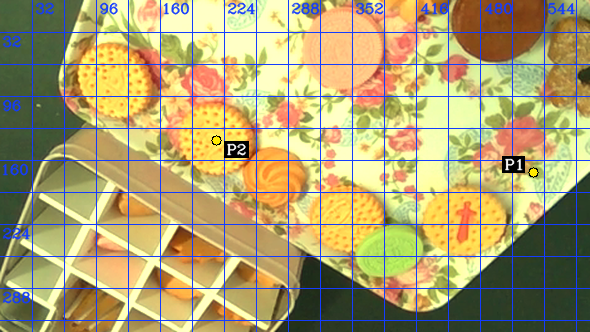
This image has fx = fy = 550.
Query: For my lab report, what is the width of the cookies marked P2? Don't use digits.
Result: five centimetres
